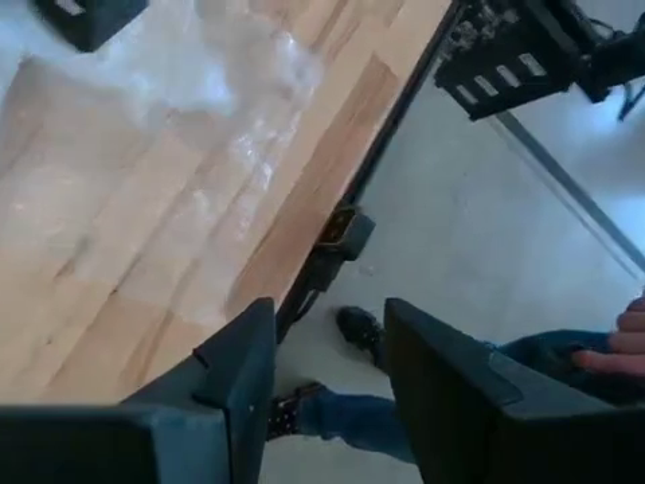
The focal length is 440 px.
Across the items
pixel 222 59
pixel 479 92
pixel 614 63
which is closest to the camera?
pixel 222 59

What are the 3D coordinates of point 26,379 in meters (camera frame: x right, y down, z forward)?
(-0.232, 0.108, 0.321)

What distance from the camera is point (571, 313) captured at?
182.3 centimetres

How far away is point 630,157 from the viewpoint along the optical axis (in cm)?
205.6

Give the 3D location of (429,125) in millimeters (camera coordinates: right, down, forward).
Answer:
(363, -399, 1521)

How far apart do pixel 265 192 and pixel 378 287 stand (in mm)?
1030

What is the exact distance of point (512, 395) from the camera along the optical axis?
0.063m

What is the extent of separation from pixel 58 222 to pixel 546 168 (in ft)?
6.037

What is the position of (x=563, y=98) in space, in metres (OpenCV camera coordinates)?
(0.992, -0.591, 1.857)

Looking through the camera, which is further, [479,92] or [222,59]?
[479,92]

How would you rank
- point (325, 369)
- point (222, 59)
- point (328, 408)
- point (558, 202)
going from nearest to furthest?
1. point (222, 59)
2. point (328, 408)
3. point (325, 369)
4. point (558, 202)

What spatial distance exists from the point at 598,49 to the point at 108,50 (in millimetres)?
635

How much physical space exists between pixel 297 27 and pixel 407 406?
44.2 cm

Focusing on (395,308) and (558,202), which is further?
(558,202)

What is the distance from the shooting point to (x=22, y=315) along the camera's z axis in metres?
0.322

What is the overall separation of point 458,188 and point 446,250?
226 mm

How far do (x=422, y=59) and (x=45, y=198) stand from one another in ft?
1.414

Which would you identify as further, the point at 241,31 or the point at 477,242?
the point at 477,242

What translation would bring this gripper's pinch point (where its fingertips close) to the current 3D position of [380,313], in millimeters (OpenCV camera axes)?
(181, 210, 1295)

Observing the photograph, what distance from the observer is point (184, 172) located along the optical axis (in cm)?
38.8

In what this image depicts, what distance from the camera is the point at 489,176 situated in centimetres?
164.3

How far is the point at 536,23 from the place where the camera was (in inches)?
23.71

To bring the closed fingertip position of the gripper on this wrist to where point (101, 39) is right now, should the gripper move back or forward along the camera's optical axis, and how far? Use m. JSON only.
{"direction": "forward", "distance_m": 0.102}

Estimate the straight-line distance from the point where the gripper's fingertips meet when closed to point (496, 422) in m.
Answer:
0.054

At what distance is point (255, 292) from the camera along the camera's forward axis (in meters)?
0.414

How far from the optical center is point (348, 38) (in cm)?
47.7

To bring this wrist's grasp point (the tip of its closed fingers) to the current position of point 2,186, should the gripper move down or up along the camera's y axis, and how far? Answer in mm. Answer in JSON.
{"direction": "up", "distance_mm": 64}
